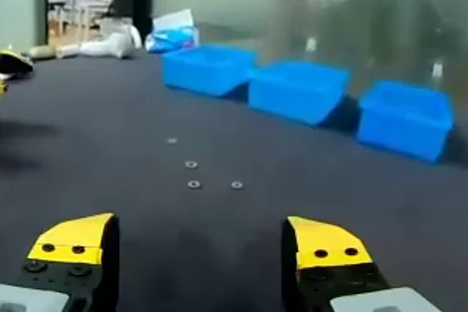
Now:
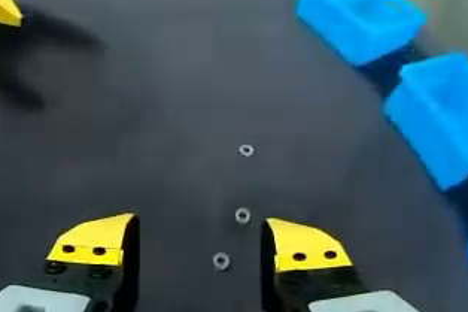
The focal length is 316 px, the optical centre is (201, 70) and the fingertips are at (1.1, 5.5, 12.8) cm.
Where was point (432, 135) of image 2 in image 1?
[288, 98]
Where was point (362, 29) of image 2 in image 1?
[214, 67]
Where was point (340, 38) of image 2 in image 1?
[201, 82]
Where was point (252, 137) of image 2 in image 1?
[186, 156]
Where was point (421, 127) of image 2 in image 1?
[278, 99]
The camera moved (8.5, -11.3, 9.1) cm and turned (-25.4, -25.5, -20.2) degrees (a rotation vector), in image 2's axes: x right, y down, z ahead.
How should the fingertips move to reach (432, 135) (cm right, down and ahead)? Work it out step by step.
Same point in image 1: (288, 98)
Lens distortion: too large to triangulate
Estimated depth ~ 22.1 cm
Right of the camera ~ 20.5 cm
Down from the camera ~ 5.7 cm
From the fingertips = (right, down, depth) - fingertips = (20.5, 5.7, 22.1) - (1.1, 5.5, 12.8) = (19.4, 0.2, 9.3) cm
Between the fingers? no
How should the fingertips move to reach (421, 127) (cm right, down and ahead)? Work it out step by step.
Same point in image 1: (278, 99)
Lens distortion: too large to triangulate
Estimated depth ~ 23.3 cm
Right of the camera ~ 19.9 cm
Down from the camera ~ 5.2 cm
From the fingertips = (right, down, depth) - fingertips = (19.9, 5.2, 23.3) - (1.1, 5.5, 12.8) = (18.8, -0.3, 10.5) cm
Between the fingers? no
